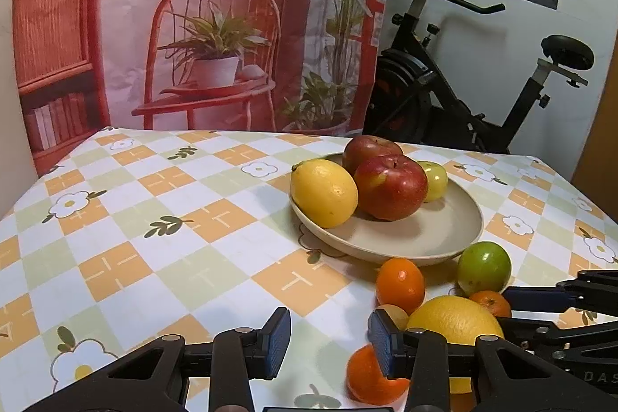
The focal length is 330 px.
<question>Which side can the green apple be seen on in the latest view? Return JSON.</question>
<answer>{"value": "right"}</answer>
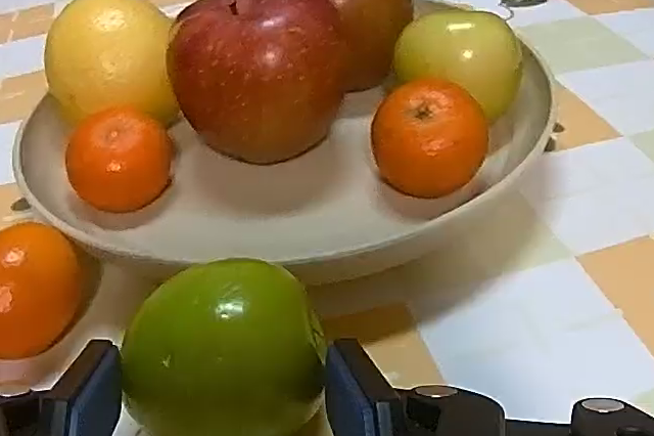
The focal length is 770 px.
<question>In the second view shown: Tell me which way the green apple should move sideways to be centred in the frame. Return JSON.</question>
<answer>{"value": "right"}</answer>
